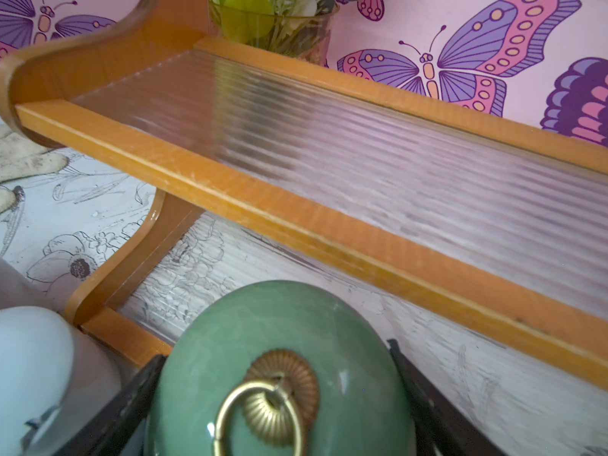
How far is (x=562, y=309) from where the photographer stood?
91mm

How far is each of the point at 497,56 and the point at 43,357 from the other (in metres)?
0.586

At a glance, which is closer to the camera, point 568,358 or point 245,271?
point 568,358

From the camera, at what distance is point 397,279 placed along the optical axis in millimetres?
90

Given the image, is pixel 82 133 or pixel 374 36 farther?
pixel 374 36

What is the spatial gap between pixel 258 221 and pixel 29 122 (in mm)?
117

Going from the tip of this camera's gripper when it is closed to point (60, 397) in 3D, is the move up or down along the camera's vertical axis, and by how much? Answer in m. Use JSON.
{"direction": "down", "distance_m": 0.026}

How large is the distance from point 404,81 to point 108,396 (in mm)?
578

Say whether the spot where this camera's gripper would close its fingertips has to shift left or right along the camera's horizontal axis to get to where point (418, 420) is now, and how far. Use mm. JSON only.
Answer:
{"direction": "right", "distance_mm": 44}

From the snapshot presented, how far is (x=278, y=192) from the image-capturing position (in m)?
0.102

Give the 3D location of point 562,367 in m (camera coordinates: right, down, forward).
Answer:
(0.077, 0.039, 0.087)

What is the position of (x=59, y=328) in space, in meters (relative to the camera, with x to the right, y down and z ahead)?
(-0.128, 0.049, 0.120)

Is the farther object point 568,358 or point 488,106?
point 488,106

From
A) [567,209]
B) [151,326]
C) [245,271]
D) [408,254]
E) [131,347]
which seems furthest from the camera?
[245,271]

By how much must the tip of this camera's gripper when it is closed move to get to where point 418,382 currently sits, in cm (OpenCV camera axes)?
(4.4, -0.6, -1.4)

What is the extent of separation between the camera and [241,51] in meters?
0.204

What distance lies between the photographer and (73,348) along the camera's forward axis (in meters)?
0.119

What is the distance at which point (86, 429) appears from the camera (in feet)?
0.192

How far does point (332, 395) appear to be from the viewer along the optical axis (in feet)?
0.234

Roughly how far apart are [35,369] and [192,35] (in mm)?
228

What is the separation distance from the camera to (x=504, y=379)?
0.781 feet

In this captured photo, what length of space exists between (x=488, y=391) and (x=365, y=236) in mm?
221

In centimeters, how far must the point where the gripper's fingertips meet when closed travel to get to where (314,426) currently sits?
3.1

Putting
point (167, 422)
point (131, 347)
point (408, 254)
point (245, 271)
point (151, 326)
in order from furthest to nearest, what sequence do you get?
point (245, 271) > point (151, 326) > point (131, 347) > point (408, 254) > point (167, 422)

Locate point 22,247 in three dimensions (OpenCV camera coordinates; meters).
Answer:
(-0.277, 0.018, 0.222)

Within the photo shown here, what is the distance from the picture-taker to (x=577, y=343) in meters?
0.084

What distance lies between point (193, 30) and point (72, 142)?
0.482 ft
